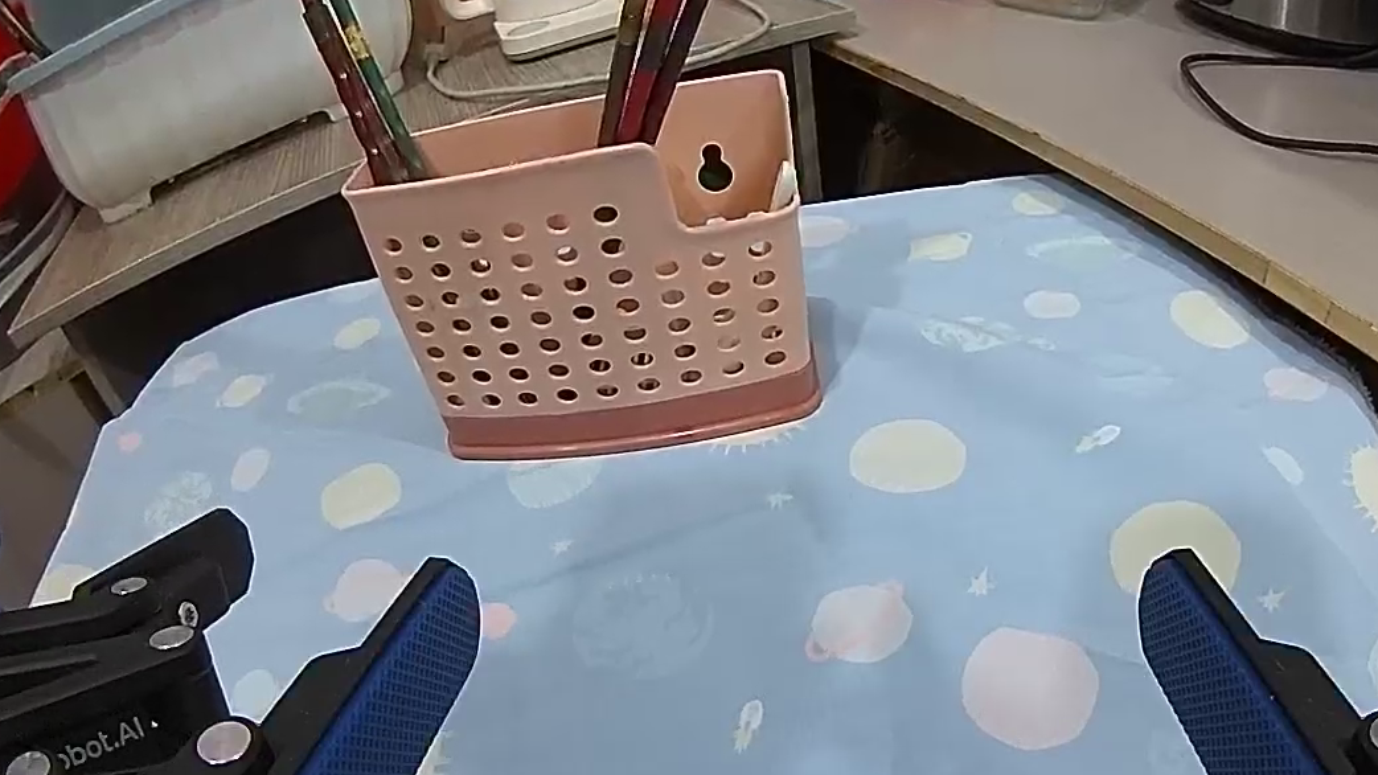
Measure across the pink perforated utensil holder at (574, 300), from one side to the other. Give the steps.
Physical size ≈ 15.7 cm
Edges: (558, 105), (617, 450)
Size in pixels = √((617 − 558)² + (450 − 105)²) = 350 px
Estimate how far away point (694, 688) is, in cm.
26.5
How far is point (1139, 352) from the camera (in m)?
0.385
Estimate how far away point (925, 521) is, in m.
0.316
